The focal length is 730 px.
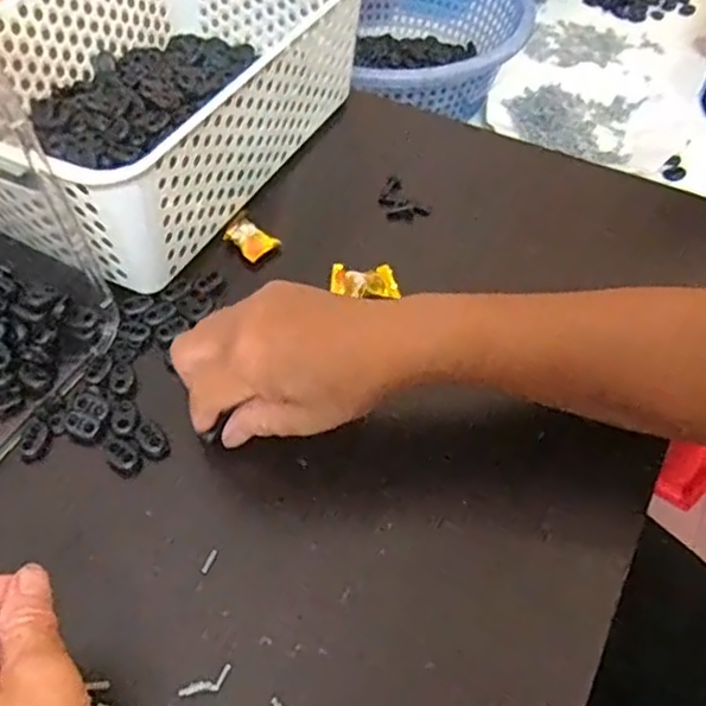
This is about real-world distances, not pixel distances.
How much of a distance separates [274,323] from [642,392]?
176mm

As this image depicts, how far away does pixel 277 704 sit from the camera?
32.5 cm

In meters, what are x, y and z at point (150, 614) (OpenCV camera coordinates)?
(-0.094, 0.120, 0.347)

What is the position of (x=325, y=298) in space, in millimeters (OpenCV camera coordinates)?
(-14, -27, 361)

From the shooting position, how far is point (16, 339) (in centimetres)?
41.3

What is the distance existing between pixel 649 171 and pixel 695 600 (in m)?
0.380

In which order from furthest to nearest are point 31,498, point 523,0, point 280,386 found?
point 523,0, point 31,498, point 280,386

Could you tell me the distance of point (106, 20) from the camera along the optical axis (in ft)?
1.837

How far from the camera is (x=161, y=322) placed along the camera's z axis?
0.448m

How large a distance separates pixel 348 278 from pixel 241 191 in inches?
4.11

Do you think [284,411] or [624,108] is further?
[624,108]

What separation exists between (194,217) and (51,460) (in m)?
0.169

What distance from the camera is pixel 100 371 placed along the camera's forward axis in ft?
1.386

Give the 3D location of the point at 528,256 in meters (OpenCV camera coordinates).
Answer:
(0.132, -0.073, 0.554)

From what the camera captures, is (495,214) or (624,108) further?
(624,108)

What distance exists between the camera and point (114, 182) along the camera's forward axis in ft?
1.230

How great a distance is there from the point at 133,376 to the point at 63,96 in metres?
0.247

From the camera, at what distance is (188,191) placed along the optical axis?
0.435 metres

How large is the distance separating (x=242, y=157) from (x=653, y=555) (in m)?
0.396

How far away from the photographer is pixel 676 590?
52.7 cm

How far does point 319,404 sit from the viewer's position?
1.116 feet

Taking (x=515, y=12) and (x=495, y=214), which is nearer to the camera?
(x=495, y=214)

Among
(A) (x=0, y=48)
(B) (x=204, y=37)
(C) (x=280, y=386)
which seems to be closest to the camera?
(C) (x=280, y=386)
